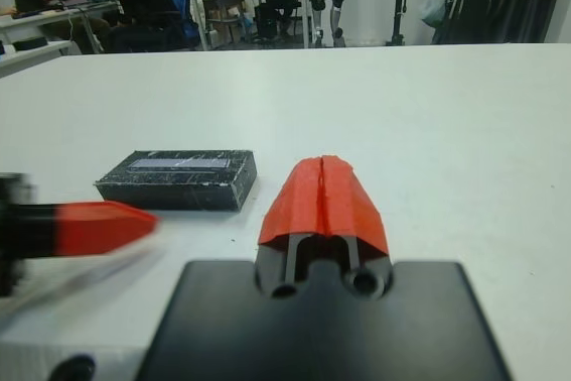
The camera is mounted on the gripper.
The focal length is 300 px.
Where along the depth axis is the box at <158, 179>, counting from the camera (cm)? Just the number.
23.0
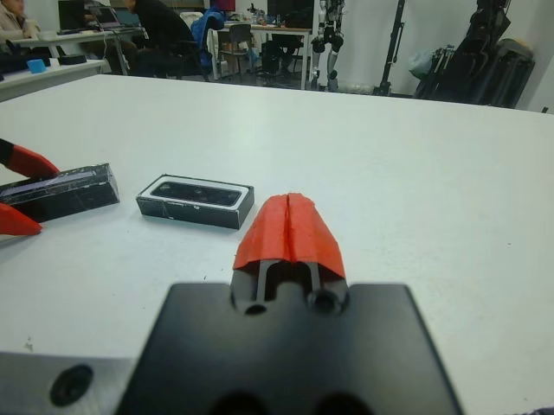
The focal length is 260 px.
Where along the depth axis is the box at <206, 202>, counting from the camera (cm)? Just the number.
24.1
